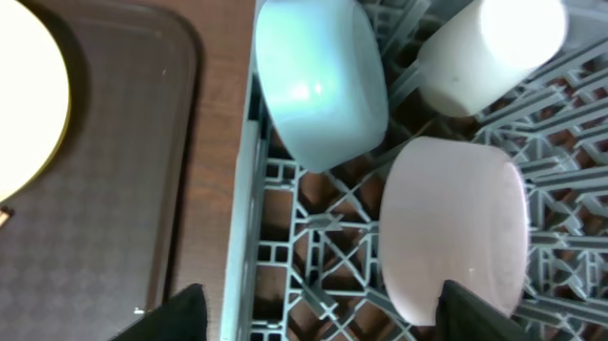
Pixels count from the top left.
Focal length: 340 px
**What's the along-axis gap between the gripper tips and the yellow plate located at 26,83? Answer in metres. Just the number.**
0.198

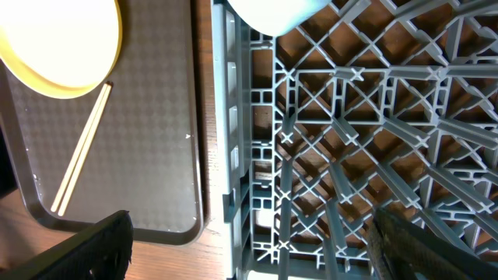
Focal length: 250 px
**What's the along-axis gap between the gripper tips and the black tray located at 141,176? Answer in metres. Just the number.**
0.233

